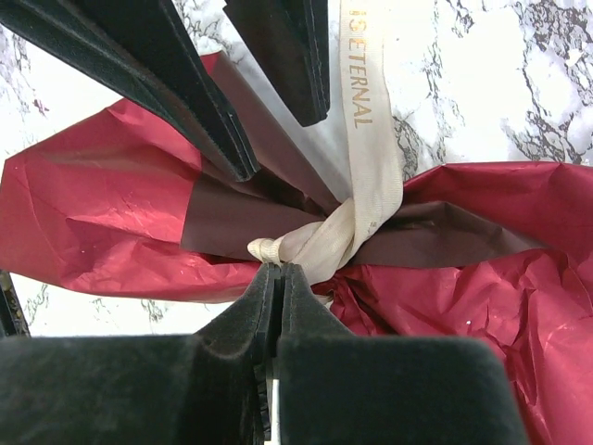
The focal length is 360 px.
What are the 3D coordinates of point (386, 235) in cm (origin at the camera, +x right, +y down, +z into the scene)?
(4.1, 0.5, 17.2)

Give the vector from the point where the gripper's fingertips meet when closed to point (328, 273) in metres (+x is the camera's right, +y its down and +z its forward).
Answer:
(0.019, 0.003, 0.022)

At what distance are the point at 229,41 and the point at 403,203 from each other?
147 millimetres

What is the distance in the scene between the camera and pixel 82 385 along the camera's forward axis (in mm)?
30

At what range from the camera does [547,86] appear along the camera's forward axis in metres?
0.191

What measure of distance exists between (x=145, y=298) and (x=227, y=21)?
0.561ft

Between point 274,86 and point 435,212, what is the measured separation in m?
0.092

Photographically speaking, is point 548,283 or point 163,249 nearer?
point 548,283

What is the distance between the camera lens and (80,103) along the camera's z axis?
25.1 centimetres

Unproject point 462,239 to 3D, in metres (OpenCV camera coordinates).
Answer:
(0.071, 0.006, 0.158)

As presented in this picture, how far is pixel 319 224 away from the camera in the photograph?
0.170m

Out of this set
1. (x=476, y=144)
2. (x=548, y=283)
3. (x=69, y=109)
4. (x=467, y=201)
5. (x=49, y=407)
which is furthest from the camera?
(x=69, y=109)

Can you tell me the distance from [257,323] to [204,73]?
57 millimetres

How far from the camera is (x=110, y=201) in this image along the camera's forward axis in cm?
17.0

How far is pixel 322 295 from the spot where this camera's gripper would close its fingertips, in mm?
41

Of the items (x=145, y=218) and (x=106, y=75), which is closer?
(x=106, y=75)

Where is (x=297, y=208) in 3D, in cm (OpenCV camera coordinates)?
(-0.1, -0.8, 18.1)

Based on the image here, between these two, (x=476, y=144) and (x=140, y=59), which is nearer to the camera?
(x=140, y=59)

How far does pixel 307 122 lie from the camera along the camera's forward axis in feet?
0.421

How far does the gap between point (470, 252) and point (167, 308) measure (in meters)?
0.197

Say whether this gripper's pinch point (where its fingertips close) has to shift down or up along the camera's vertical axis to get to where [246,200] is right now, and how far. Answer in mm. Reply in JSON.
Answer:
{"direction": "up", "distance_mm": 31}

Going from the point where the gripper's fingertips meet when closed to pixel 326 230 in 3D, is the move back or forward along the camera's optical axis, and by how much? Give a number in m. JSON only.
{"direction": "forward", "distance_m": 0.019}

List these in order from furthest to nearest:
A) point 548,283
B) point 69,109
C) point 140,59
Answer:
1. point 69,109
2. point 548,283
3. point 140,59

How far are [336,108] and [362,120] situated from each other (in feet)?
0.100

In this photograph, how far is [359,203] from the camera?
0.547 feet

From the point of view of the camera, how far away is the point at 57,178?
0.168 meters

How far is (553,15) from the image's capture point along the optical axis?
18.7 cm
